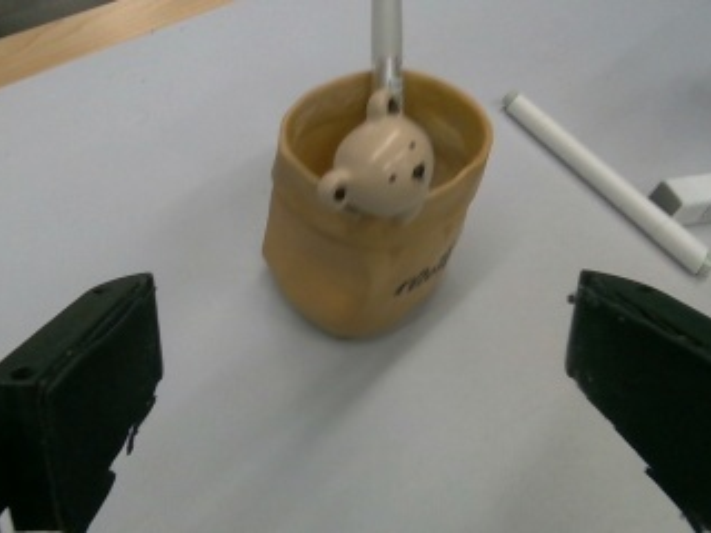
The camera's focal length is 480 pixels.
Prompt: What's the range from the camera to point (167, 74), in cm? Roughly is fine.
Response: 30 cm

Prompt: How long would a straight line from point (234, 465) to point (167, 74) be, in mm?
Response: 248 mm

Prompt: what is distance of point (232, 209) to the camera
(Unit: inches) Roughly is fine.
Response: 10 in

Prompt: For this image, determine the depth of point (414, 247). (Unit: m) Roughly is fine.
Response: 0.17 m

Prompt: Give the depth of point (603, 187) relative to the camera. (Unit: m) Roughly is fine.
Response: 0.27 m

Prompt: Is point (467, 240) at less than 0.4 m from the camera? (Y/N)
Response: Y

